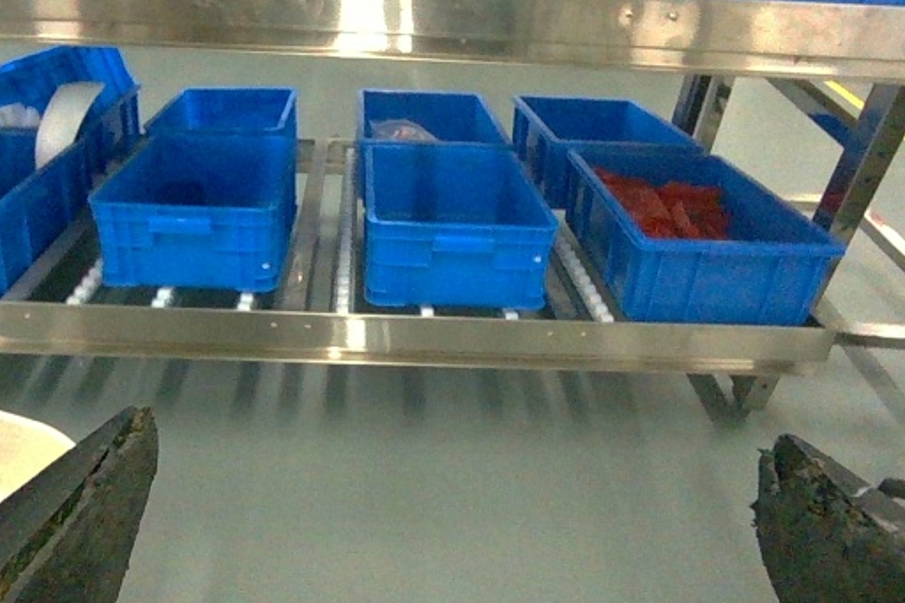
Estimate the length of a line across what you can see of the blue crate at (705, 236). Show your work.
True size ≈ 46.1 cm
Opposite edges: (574, 233), (836, 240)
Size in the image = √((836 - 574)² + (240 - 233)²) = 262 px
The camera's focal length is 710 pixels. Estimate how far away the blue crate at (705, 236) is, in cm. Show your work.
Depth = focal length · true size / size in the image = 710 · 46.1 / 262 = 124.9 cm
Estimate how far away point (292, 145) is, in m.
1.562
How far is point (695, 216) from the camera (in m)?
1.469
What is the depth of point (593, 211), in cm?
140.9
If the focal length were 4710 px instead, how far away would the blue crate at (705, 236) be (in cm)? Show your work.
Depth = focal length · true size / size in the image = 4710 · 46.1 / 262 = 828.7 cm
